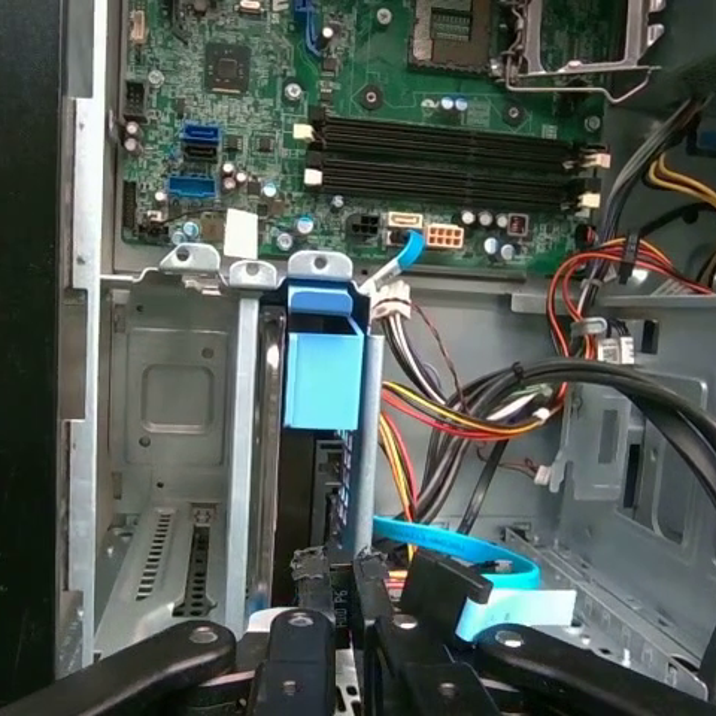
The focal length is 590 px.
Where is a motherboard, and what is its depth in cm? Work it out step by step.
Position in the image: (358, 123)
Opposite edges: (120, 125), (598, 140)
Apparent size = sqrt((598 - 120)^2 + (140 - 125)^2) = 478 px
True size ≈ 24.3 cm
Depth = focal length * true size / apparent size = 590 * 24.3 / 478 = 30.0 cm
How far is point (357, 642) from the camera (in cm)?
12.9
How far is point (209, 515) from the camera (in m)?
0.30
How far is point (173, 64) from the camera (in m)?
0.28
